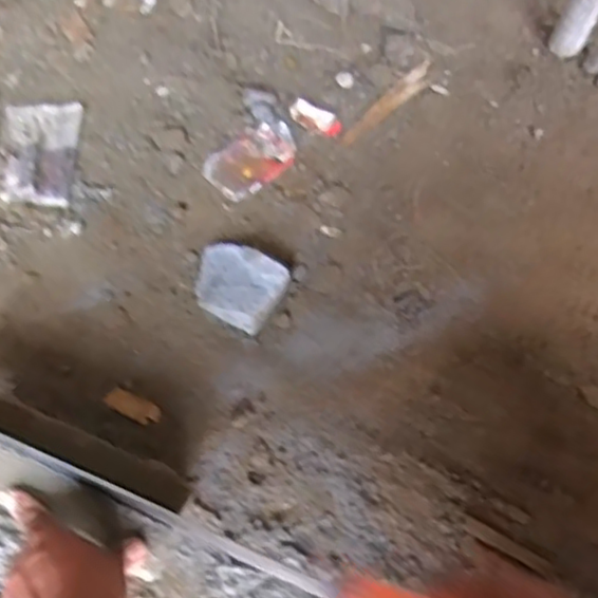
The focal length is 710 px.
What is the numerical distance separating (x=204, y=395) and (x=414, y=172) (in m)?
0.381

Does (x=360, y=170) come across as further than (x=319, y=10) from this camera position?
No

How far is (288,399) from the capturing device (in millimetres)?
703

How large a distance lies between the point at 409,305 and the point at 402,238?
83mm

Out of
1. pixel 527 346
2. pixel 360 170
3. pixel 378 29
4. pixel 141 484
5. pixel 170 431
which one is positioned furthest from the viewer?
pixel 378 29

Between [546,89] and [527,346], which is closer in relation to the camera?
[527,346]

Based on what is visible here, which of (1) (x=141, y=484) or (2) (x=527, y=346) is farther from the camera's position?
(2) (x=527, y=346)

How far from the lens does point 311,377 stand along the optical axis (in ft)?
2.365

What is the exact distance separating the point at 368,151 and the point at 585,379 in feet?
1.187

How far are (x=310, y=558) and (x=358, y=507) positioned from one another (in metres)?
0.066

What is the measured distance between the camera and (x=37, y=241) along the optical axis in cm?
76.8

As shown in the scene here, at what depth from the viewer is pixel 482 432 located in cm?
72.3

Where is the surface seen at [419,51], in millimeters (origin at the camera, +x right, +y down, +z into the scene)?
(161, -331, 956)

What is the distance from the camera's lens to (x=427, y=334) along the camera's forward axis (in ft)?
2.529

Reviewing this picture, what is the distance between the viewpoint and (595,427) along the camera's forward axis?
2.414ft

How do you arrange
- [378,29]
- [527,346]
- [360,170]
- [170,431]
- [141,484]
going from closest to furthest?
[141,484] < [170,431] < [527,346] < [360,170] < [378,29]

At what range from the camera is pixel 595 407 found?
74.8 centimetres

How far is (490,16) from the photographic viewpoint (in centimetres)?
100.1

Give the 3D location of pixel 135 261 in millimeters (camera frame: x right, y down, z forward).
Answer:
(-178, -41, 770)

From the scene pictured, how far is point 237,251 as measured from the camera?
76.2 cm

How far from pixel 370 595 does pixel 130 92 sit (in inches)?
26.72

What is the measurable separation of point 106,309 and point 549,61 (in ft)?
2.201

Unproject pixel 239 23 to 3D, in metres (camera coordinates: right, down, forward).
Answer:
(-0.080, -0.371, 0.948)
